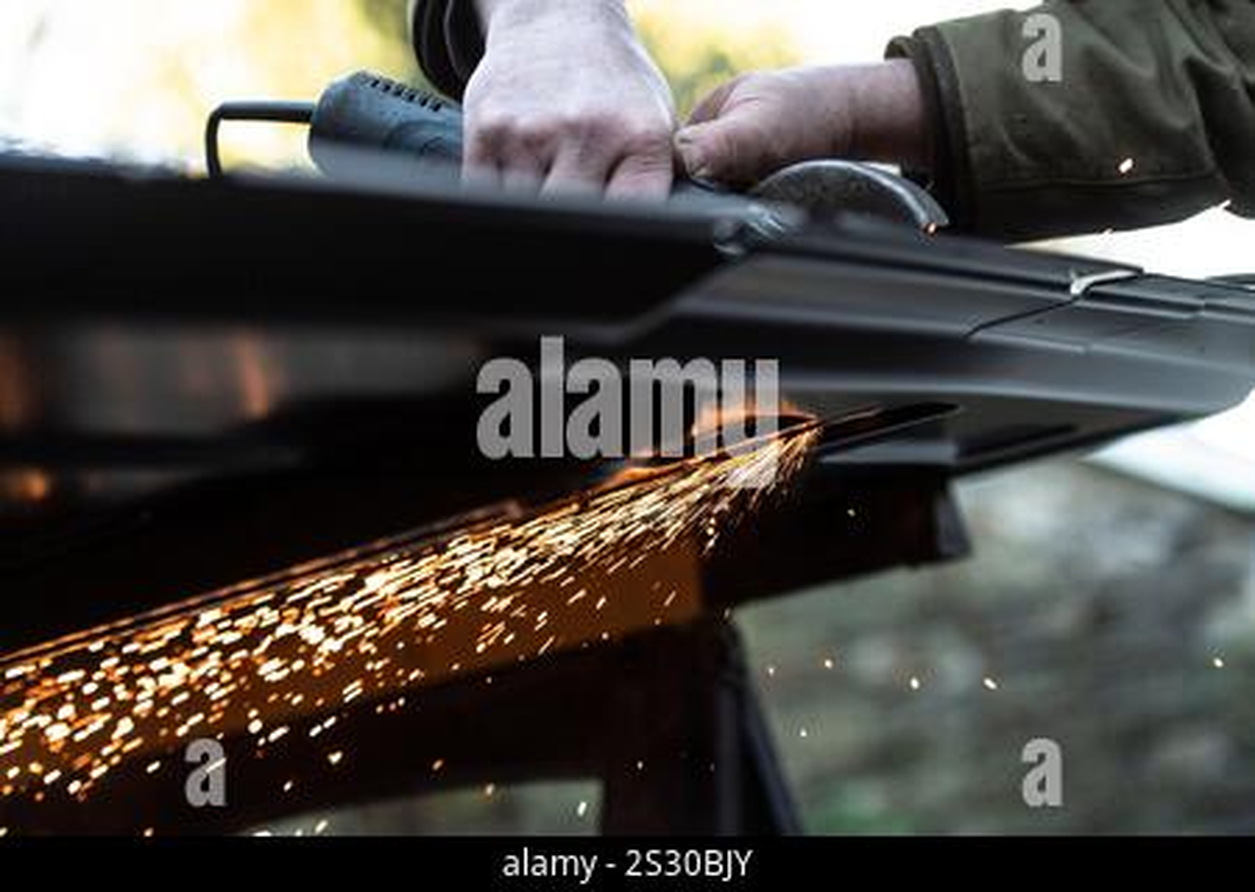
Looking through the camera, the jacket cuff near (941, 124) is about 1.57 m away.
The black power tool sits 1.41 m from the camera.
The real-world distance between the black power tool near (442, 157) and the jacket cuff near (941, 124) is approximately 0.29 m.
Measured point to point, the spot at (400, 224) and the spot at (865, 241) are 0.20 m apart.
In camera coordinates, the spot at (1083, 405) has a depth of 1.31 m.
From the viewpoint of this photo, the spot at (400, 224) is 1.03 m away.
